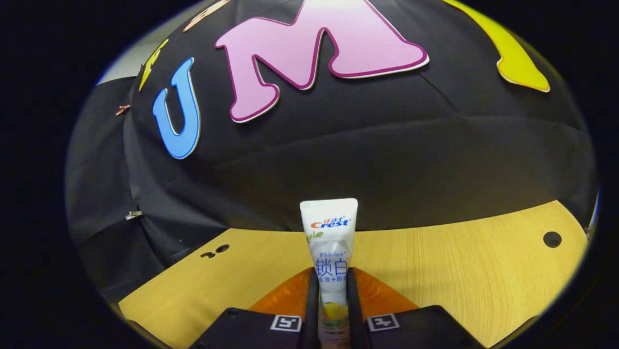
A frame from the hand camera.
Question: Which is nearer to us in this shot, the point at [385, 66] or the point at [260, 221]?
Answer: The point at [385, 66] is closest.

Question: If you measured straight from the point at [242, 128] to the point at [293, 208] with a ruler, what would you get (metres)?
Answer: Roughly 0.233 meters in a straight line.

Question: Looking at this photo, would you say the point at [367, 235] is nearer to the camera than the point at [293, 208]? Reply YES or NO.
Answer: YES

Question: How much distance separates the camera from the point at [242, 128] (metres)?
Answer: The point at [242, 128] sits about 0.341 meters away.

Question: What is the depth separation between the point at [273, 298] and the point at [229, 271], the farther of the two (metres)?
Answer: The gap is 0.273 meters.

